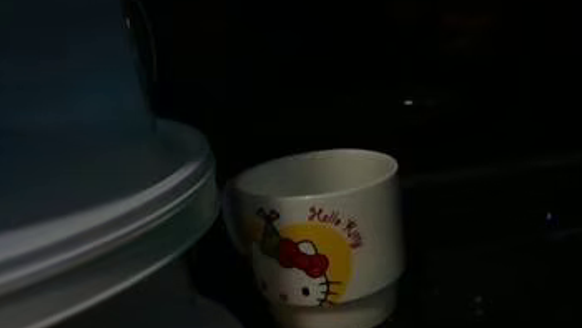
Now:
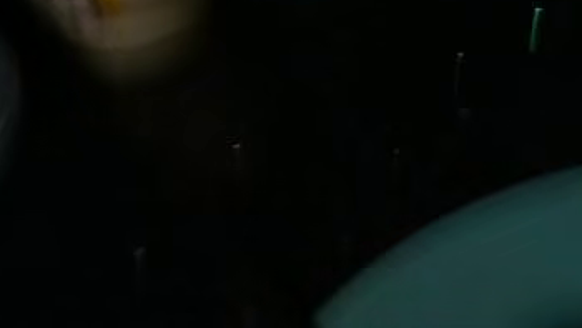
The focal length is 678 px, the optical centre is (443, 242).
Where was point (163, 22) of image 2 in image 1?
[367, 321]
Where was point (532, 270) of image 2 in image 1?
out of view
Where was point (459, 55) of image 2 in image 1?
out of view
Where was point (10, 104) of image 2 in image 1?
out of view
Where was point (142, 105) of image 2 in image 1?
out of view
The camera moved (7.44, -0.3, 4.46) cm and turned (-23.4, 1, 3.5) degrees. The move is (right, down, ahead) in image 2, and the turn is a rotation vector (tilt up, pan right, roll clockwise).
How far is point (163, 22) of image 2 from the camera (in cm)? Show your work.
Match in image 1: (367, 321)
Lens distortion: small
Corrected for the turn = (367, 321) rotated by (23.4, -1, -3.5) degrees = (348, 43)
Shift in x = 348 - 163 = 185 px
Pixels from centre = 348 - 443 = -95 px
Depth = (focal length × move right - pixels from centre × move ahead) / shift = (678 × 7.44 - (-95) × 4.46) / 185 = (5044.32 - (-423.7)) / 185 = 5468.02 / 185 = 29.6 cm
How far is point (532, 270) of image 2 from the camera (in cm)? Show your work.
Match in image 1: out of view, so can't triangulate
Depth by eye ≈ 17.1 cm
